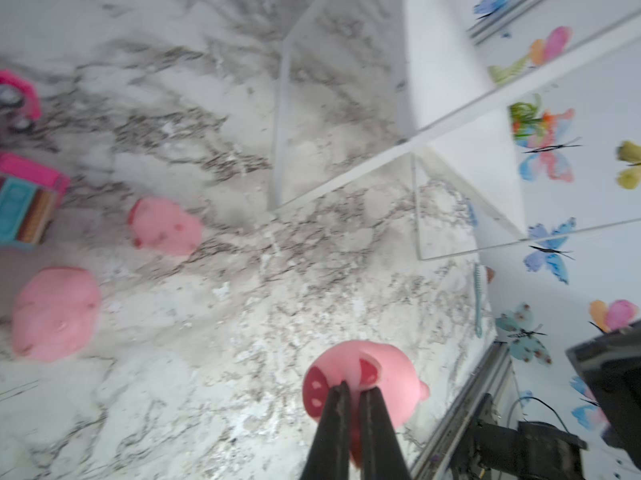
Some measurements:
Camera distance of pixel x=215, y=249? 23.4 cm.
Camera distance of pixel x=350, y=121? 38.7 cm.
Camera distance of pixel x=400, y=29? 17.5 cm.
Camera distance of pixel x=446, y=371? 44.3 cm.
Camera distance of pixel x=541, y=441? 36.2 cm.
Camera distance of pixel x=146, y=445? 18.4 cm.
